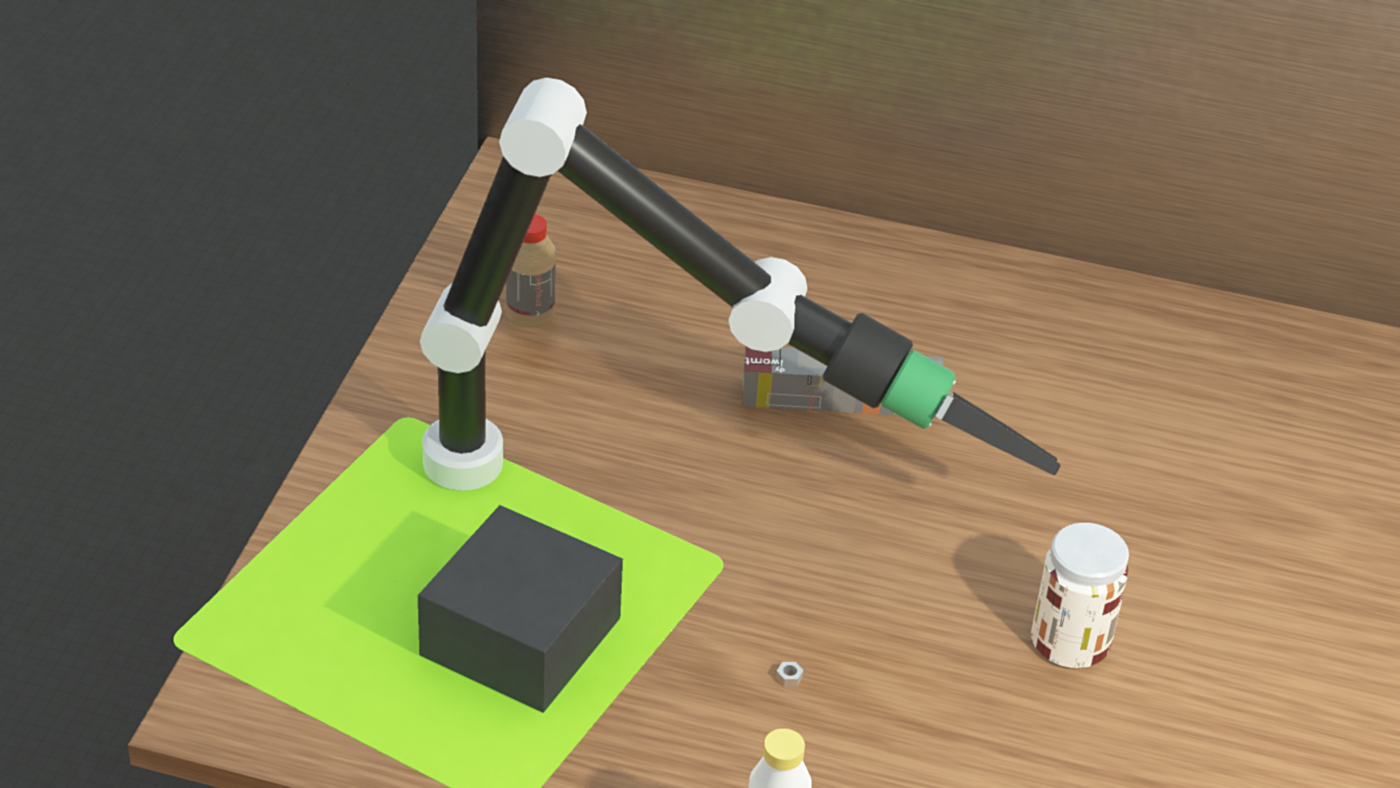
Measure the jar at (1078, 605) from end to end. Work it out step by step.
Actual span ≈ 12.7 cm
Opposite edges: (1066, 666), (1095, 524)
Apparent span = √((1095 − 1066)² + (666 − 524)²) = 145 px
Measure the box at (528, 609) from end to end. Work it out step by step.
Actual span ≈ 14.8 cm
Opposite edges: (441, 569), (599, 643)
Apparent span = √((599 − 441)² + (643 − 569)²) = 174 px
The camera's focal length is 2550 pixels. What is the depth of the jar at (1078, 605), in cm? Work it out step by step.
Distance from the camera = focal length × actual span / apparent span = 2550 × 12.7 / 145 = 223.3 cm
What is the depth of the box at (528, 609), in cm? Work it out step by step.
Distance from the camera = focal length × actual span / apparent span = 2550 × 14.8 / 174 = 216.9 cm
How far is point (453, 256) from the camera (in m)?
2.559
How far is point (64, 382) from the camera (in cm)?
349.2
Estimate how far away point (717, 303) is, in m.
2.525
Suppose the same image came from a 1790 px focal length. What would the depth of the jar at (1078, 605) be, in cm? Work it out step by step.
Distance from the camera = focal length × actual span / apparent span = 1790 × 12.7 / 145 = 156.8 cm
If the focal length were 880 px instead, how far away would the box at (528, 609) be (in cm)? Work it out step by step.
Distance from the camera = focal length × actual span / apparent span = 880 × 14.8 / 174 = 74.9 cm
